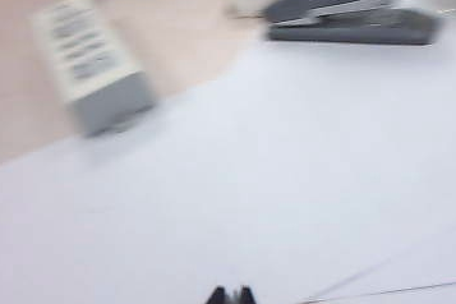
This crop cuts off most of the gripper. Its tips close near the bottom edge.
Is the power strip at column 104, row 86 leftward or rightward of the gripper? left
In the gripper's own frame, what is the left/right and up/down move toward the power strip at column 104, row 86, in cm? 11.9 left, then 13.4 down
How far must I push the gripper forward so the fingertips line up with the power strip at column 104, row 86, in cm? 26.3
